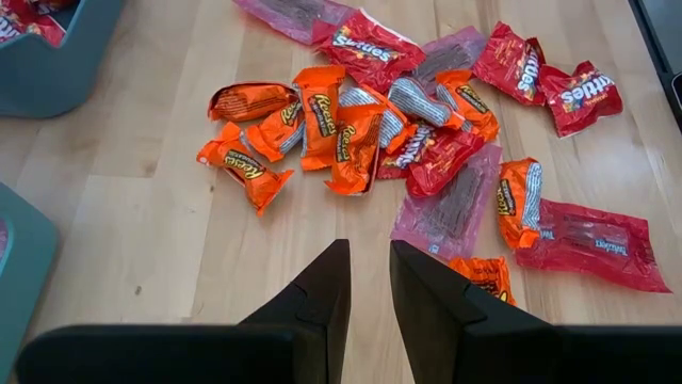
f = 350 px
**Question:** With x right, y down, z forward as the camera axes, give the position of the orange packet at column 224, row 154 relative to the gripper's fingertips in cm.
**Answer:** (-9.7, -4.9, 14.0)

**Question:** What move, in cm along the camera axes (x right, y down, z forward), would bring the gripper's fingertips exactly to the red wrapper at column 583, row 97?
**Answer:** (20.5, -10.7, 19.7)

